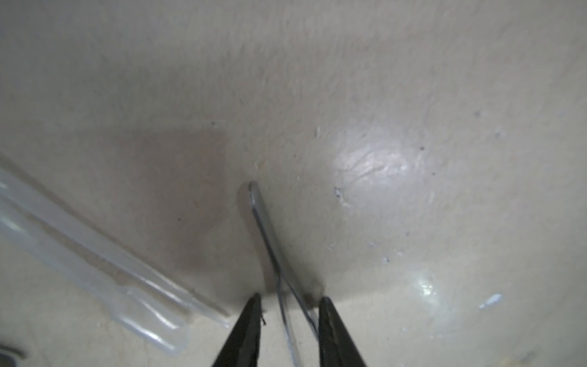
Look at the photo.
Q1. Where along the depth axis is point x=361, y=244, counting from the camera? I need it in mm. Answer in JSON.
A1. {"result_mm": 86}

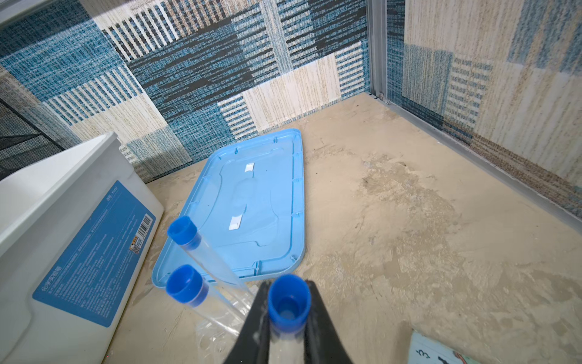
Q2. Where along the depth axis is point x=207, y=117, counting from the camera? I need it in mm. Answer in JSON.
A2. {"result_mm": 551}

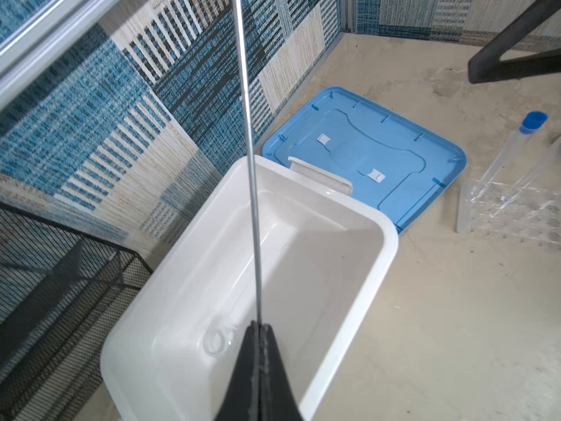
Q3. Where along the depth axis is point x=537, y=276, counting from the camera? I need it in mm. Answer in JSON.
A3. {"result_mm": 357}

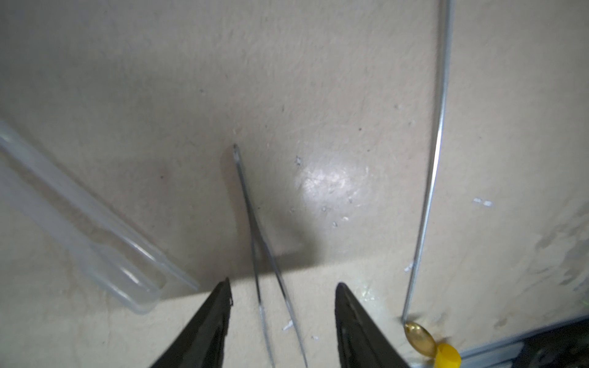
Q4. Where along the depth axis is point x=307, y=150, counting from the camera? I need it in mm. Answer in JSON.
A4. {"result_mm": 84}

